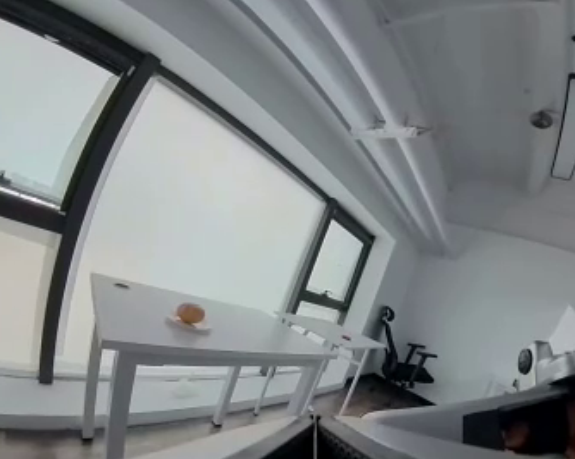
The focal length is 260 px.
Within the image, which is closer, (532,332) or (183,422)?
(183,422)

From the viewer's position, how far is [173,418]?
1174mm

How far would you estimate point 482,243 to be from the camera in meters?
2.79

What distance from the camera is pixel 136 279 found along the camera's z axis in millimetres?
1349

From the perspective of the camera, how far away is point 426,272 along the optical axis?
3.10 metres

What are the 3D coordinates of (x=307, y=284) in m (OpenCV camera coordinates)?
(0.173, 0.487, 2.269)

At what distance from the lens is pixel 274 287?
80.56 inches

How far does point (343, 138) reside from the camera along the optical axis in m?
1.76

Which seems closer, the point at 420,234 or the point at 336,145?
the point at 336,145

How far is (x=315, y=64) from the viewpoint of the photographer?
1.18m

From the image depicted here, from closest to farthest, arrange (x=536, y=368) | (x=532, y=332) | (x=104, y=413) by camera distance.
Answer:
(x=536, y=368) < (x=104, y=413) < (x=532, y=332)

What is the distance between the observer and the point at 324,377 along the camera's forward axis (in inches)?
97.69

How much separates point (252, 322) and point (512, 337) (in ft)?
9.92

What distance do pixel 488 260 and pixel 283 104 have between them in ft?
9.71

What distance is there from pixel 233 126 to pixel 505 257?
3.24m

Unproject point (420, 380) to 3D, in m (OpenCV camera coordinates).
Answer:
(1.436, 1.590, 2.248)

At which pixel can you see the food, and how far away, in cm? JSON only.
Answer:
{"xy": [190, 313], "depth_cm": 74.1}

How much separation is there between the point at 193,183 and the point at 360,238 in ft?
5.72
